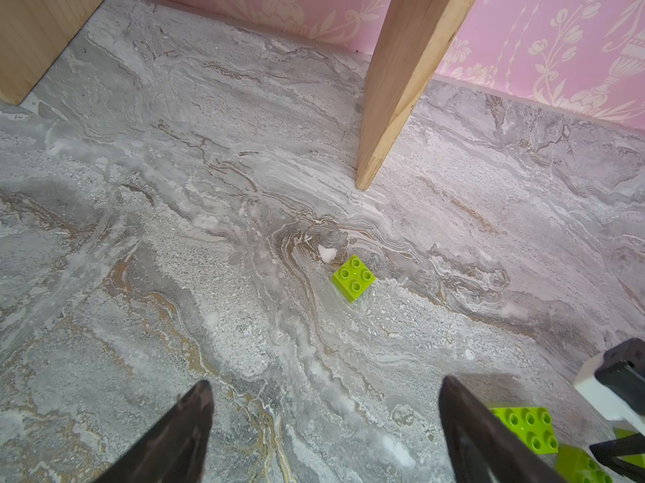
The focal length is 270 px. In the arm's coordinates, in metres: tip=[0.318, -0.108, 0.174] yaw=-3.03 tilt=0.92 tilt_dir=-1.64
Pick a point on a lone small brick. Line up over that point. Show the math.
Lone small brick: at (353, 277)
Where the gripper would land: (286, 378)
Gap right in the picture ≈ 0.060 m
Gap up in the picture ≈ 0.084 m
Picture right, in the arm's axes = (cos(yaw), sin(yaw)) = (cos(-3.03), sin(-3.03)) = (-0.994, -0.111)
Picture up, in the arm's axes = (-sin(yaw), cos(yaw)) = (0.111, -0.994)
Move = gap right · picture right + gap up · picture up = 0.060 · (-0.994, -0.111) + 0.084 · (0.111, -0.994) = (-0.050, -0.090) m
Target = tip + move = (0.318, -0.108) + (-0.050, -0.090) = (0.268, -0.198) m
Distance to move = √((-0.050)² + (-0.090)²) = 0.103 m
Lined up already (within 0.02 m)? 0.103 ≥ 0.02, so no
